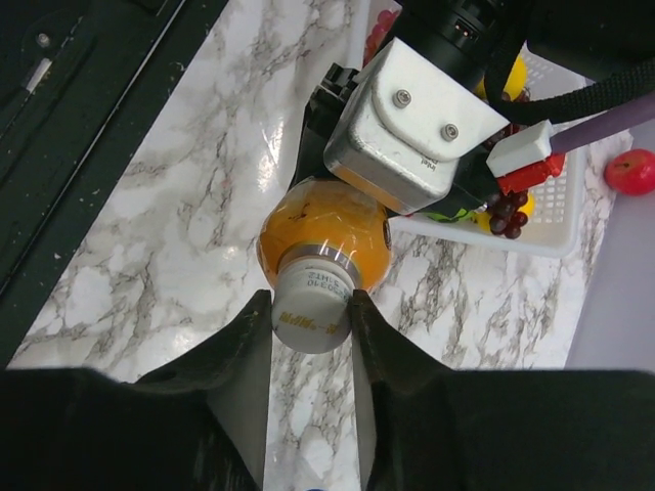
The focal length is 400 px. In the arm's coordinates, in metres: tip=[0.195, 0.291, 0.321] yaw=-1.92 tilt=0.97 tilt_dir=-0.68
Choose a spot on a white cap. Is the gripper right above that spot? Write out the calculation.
White cap: at (314, 288)
Spot straight below the gripper: (313, 300)
Error right in the image ≈ -0.005 m
Error up in the image ≈ 0.006 m
Image right, in the arm's axes = (cos(yaw), sin(yaw)) = (cos(-1.92), sin(-1.92)) = (-0.342, -0.940)
Image up, in the arm's axes = (-sin(yaw), cos(yaw)) = (0.940, -0.342)
Move = error right * image right + error up * image up = -0.005 * (-0.342, -0.940) + 0.006 * (0.940, -0.342) = (0.007, 0.003) m
New position = tip + move = (0.195, 0.291) + (0.007, 0.003) = (0.202, 0.294) m
Distance to move = sqrt(0.007^2 + 0.003^2) = 0.008 m
Lined up (within 0.02 m)? 0.008 < 0.02, so yes
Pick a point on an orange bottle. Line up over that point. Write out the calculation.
Orange bottle: at (323, 248)
Spot straight below the gripper: (313, 300)
Error right in the image ≈ 0.006 m
Error up in the image ≈ 0.020 m
Image right, in the arm's axes = (cos(yaw), sin(yaw)) = (cos(-1.92), sin(-1.92)) = (-0.342, -0.940)
Image up, in the arm's axes = (-sin(yaw), cos(yaw)) = (0.940, -0.342)
Move = error right * image right + error up * image up = 0.006 * (-0.342, -0.940) + 0.020 * (0.940, -0.342) = (0.017, -0.012) m
New position = tip + move = (0.195, 0.291) + (0.017, -0.012) = (0.212, 0.279) m
Distance to move = sqrt(0.017^2 + (-0.012)^2) = 0.021 m
Lined up before moving (within 0.02 m)? 0.021 >= 0.02, so no
